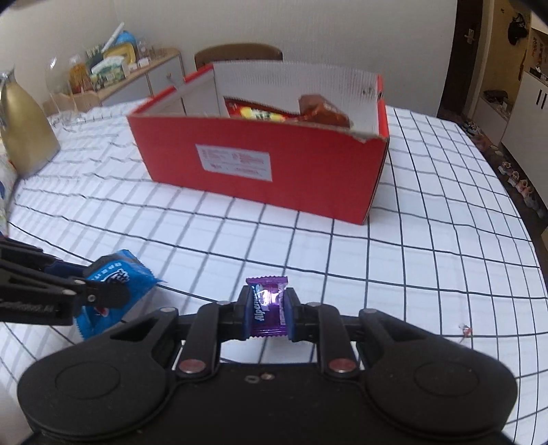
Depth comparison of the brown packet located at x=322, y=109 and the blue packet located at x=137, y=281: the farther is the brown packet.
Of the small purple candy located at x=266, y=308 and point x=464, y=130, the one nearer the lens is the small purple candy located at x=266, y=308.
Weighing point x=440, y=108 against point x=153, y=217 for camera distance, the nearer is point x=153, y=217.
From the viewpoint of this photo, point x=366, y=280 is 8.6 in away.
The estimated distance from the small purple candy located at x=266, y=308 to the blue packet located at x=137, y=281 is 4.3 in.
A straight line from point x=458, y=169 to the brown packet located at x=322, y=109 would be 10.2 in long.
